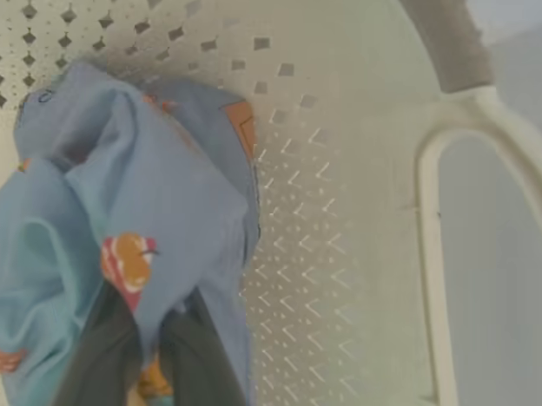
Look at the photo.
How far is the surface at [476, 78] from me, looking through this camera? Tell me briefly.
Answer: Somewhere near 4.0 in.
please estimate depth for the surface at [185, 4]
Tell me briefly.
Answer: About 4.2 in from the camera.
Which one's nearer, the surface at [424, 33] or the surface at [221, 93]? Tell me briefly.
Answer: The surface at [424, 33] is in front.
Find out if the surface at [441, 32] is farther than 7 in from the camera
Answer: No.
